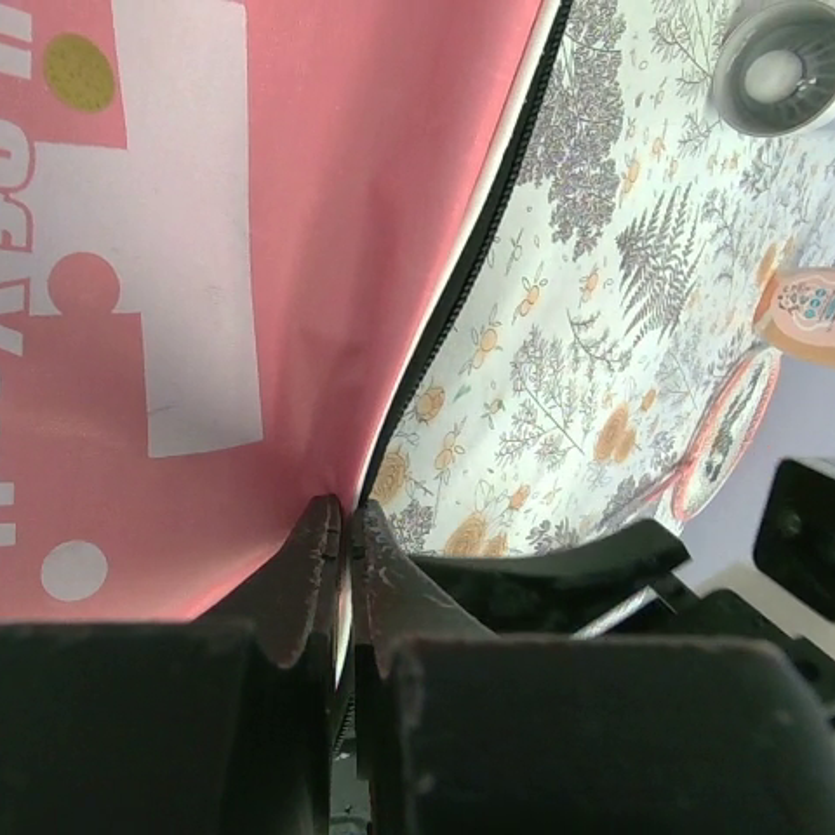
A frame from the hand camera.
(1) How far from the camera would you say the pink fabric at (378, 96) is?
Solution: The depth is 138 millimetres.
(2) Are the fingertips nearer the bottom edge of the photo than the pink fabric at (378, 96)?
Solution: Yes.
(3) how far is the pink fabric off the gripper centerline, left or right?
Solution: Close to 7 millimetres right.
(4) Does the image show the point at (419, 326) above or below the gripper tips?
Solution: In the image, the point at (419, 326) is above the gripper tips.
